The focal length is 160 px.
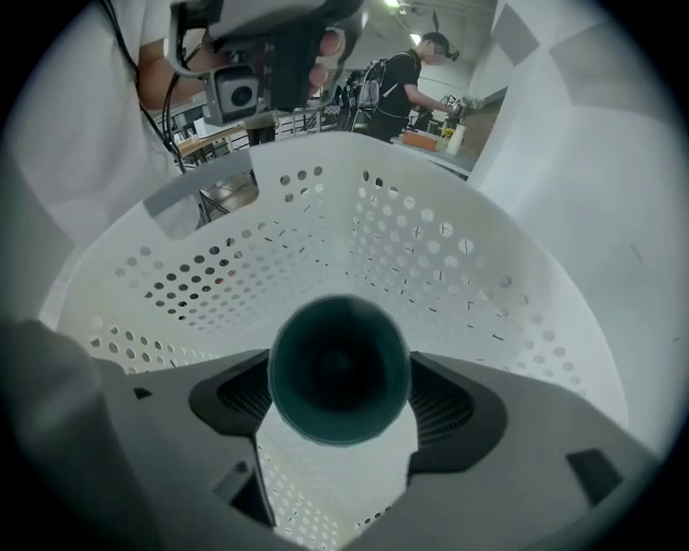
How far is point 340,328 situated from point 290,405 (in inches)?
2.17

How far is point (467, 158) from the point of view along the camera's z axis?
1042 millimetres

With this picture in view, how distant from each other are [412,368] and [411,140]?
4.669 ft

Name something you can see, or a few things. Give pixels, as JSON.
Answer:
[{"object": "cup", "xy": [339, 369]}]

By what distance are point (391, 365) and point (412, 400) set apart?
2.3 centimetres

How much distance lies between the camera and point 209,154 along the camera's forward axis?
1.941 meters

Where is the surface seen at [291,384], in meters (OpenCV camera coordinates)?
(-0.030, 0.065, 0.080)

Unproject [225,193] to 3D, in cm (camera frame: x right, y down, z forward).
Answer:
(-157.9, -106.5, 177.2)

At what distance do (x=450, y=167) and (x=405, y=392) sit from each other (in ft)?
4.664

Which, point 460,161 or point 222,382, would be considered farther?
point 460,161

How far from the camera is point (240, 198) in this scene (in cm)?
170.3

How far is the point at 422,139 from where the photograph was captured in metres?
0.899

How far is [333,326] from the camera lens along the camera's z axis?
104 millimetres

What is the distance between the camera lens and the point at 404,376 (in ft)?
0.225

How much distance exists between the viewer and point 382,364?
9.0 centimetres

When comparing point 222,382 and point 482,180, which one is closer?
point 222,382

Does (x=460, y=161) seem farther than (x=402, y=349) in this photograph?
Yes

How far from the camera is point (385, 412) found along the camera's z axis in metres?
0.065
